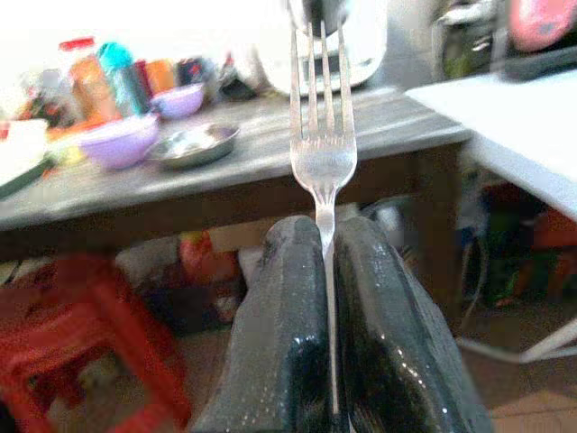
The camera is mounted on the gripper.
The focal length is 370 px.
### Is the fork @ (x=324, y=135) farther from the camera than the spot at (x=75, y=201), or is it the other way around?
spot at (x=75, y=201)

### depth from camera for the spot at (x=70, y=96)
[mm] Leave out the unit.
1034

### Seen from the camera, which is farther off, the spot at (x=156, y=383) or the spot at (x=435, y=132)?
spot at (x=156, y=383)

